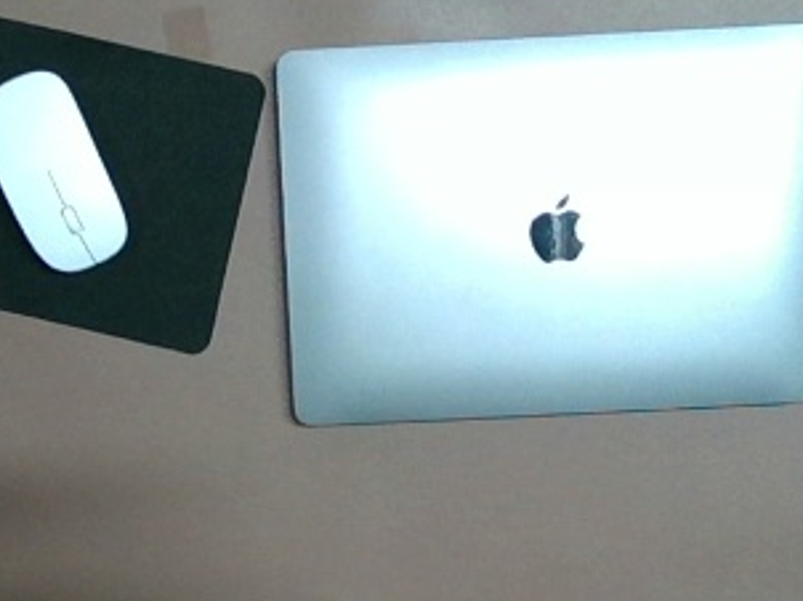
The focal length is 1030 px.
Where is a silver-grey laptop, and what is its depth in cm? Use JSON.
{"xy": [543, 227], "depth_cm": 58.1}
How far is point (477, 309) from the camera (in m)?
0.588
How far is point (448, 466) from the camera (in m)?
0.607
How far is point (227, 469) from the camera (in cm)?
61.2
